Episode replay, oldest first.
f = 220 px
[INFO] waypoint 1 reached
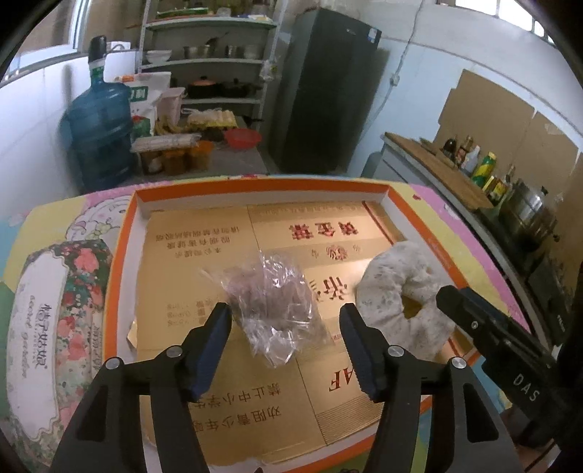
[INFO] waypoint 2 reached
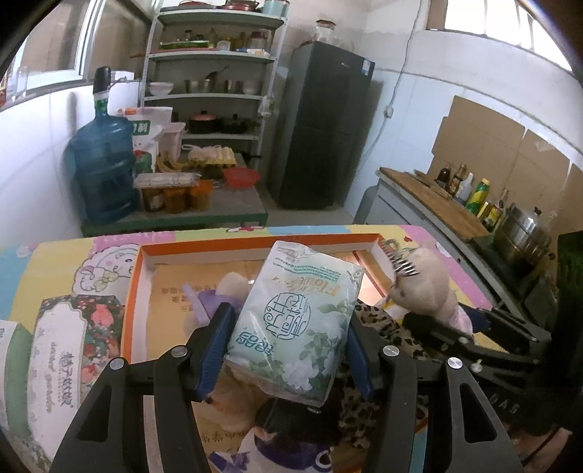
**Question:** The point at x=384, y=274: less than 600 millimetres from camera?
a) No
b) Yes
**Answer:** b)

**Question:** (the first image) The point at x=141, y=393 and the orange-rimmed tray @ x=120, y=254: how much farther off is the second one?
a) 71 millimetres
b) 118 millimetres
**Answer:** a)

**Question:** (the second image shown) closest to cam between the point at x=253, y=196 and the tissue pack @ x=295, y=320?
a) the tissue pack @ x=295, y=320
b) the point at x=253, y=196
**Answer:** a)

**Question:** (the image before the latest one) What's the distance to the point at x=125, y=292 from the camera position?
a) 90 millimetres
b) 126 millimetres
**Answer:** b)

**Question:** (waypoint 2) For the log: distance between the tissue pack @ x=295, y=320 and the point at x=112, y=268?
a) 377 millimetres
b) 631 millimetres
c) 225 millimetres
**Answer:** c)

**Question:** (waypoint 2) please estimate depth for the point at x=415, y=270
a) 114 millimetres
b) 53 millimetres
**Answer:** a)

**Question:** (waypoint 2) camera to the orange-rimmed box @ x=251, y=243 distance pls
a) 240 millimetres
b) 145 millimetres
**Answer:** a)

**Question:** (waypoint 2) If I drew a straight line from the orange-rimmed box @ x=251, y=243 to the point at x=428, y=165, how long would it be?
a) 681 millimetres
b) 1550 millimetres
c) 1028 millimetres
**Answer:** b)

